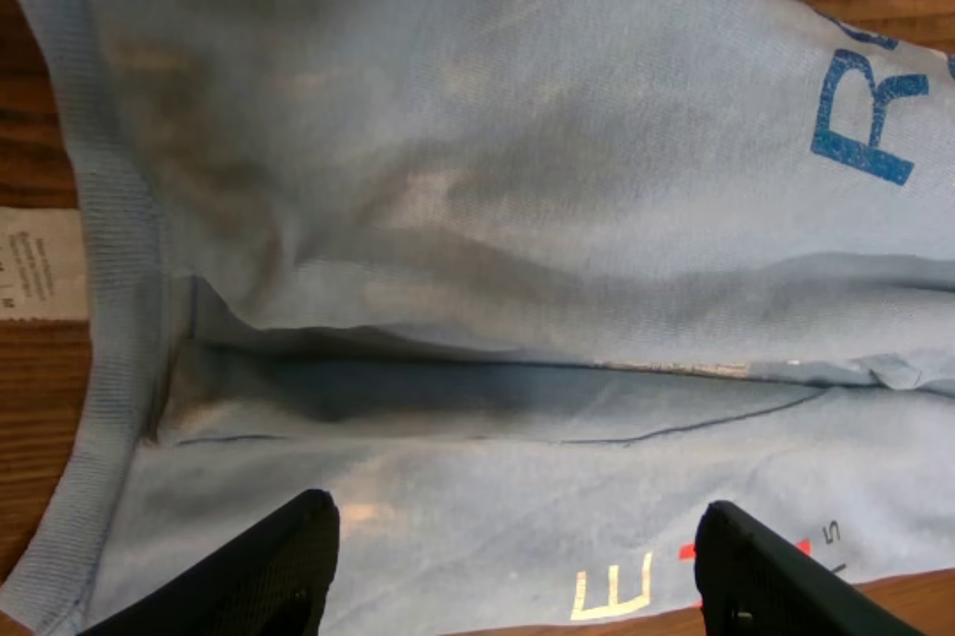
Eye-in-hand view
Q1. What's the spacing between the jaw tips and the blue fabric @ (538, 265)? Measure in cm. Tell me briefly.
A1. Close to 6.5 centimetres.

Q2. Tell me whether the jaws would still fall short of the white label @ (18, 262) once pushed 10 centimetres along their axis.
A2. nope

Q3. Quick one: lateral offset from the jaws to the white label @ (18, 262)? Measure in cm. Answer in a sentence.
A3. It comes to 11.2 centimetres left.

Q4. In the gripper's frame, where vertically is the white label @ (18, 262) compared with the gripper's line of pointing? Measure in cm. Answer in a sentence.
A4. Jog 2.8 centimetres up.

